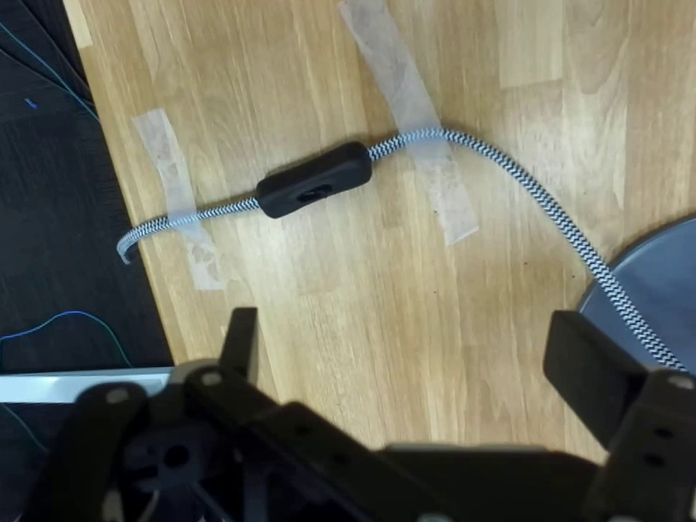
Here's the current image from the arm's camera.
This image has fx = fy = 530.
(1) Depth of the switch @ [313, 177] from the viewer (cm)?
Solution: around 25.5 centimeters
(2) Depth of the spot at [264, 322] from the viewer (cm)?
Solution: around 31.8 centimeters
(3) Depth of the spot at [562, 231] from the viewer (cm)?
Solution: around 25.3 centimeters
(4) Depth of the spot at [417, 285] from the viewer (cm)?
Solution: around 29.5 centimeters
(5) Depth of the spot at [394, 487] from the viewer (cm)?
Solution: around 7.6 centimeters
